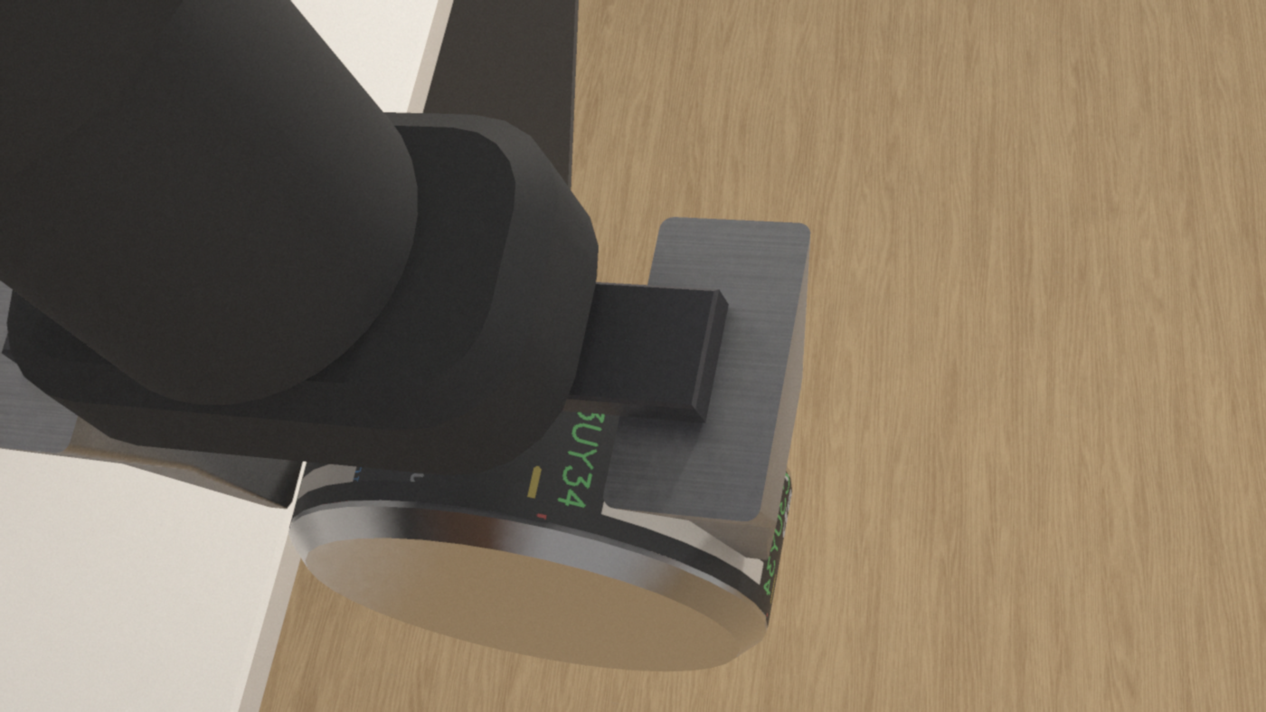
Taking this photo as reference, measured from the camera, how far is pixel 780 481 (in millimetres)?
309

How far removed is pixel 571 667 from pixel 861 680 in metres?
0.208

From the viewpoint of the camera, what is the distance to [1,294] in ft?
1.086

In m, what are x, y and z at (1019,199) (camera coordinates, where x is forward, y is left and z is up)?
(1.865, -0.338, 0.137)

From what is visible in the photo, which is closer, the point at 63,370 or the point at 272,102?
the point at 272,102

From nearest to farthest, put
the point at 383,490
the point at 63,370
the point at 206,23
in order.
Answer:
the point at 206,23 → the point at 63,370 → the point at 383,490

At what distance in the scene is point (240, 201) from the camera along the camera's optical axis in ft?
0.775

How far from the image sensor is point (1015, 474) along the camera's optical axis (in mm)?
1659

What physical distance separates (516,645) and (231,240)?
0.177 metres

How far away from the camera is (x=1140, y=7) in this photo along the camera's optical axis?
2051 mm

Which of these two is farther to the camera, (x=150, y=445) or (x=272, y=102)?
(x=150, y=445)

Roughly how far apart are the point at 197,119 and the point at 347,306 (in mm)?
43

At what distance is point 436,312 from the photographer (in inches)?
10.56

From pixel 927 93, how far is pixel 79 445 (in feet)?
5.545

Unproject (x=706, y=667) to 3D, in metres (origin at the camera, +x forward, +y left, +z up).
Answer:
(0.386, -0.013, -0.056)

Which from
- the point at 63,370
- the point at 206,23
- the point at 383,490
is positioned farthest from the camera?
the point at 383,490

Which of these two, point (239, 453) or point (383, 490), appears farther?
point (383, 490)

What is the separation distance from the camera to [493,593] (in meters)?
0.364

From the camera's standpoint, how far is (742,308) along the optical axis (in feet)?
0.955

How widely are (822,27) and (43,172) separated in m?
1.830

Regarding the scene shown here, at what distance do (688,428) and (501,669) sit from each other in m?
1.252

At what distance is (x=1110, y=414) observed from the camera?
1.705m

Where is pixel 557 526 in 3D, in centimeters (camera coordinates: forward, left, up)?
(33.4, 1.2, -2.7)
